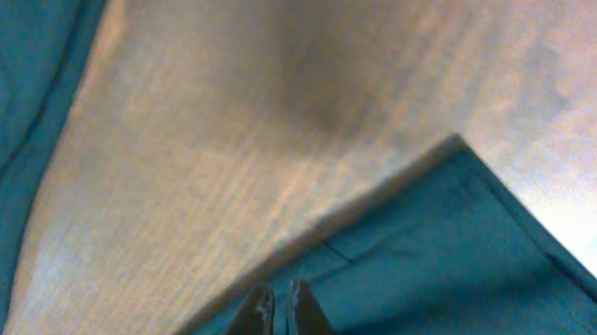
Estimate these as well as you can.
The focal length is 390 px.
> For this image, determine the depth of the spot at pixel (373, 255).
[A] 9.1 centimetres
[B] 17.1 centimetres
[B] 17.1 centimetres
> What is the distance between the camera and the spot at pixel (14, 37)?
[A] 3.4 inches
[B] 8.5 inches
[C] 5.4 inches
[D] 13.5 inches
[B] 8.5 inches
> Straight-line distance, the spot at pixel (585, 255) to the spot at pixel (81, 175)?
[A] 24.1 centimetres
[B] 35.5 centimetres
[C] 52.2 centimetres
[A] 24.1 centimetres
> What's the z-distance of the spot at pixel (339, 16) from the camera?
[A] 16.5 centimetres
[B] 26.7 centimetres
[A] 16.5 centimetres
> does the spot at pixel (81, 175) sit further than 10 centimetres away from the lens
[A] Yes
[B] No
[A] Yes
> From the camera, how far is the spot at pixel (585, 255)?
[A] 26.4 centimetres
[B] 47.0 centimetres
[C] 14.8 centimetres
[C] 14.8 centimetres
